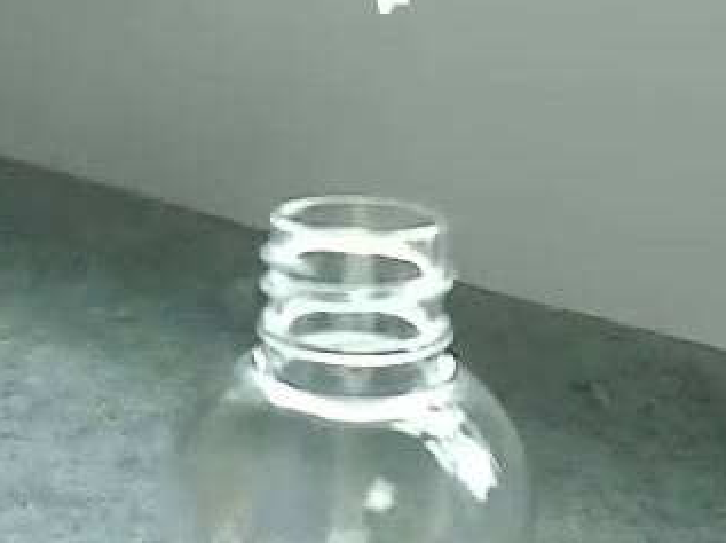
By my estimate, the bottle at (342, 521) is 10.1 cm from the camera.
The depth gap between the spot at (53, 482) and the farther spot at (498, 248) is 15.6 cm.
The spot at (14, 319) lies at roughly 43.7 cm from the camera.
The depth of the spot at (95, 191) is 57.1 cm.
The depth of the spot at (466, 537) is 10.4 cm.
Straight-line distance, the spot at (498, 248) to the bottle at (342, 521): 40.1 cm.
Between the spot at (635, 97) and the spot at (209, 214), the nearer to the camera turns out to be the spot at (635, 97).
